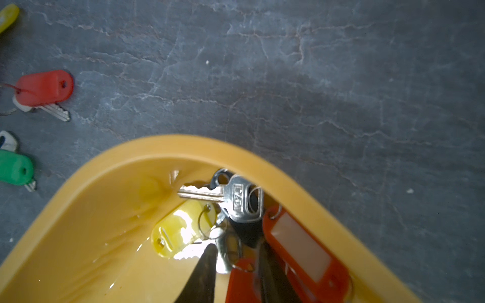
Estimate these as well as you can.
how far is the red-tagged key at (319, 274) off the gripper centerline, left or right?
Right by 4.1 cm.
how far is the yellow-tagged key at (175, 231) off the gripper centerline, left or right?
Left by 3.9 cm.
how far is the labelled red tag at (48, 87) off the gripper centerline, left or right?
Left by 14.3 cm.
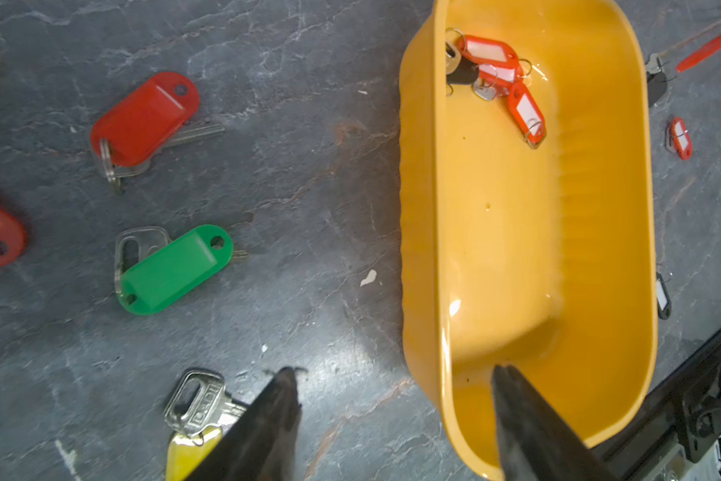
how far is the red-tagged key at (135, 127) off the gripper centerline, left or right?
Left by 11.7 cm.
